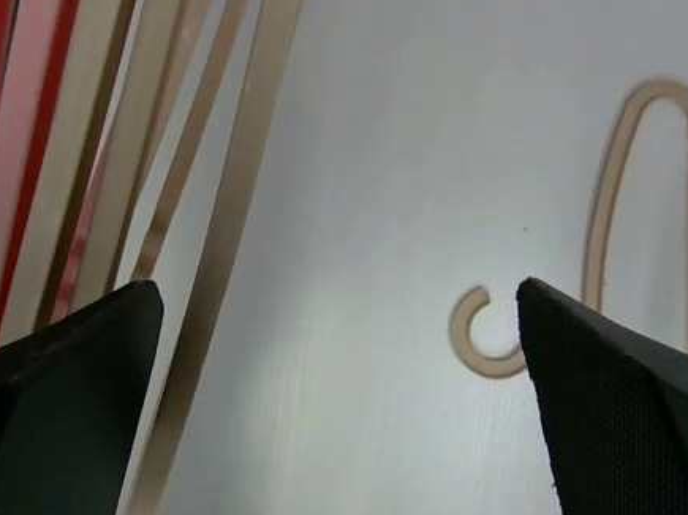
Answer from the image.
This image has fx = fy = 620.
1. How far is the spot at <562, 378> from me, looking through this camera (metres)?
0.124 metres
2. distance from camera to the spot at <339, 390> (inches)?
20.4 inches
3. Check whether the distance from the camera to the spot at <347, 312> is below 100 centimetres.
Yes
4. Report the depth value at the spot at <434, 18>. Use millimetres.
503 millimetres
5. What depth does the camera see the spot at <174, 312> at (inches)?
19.7 inches
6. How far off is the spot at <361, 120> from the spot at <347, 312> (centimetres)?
15.8 centimetres
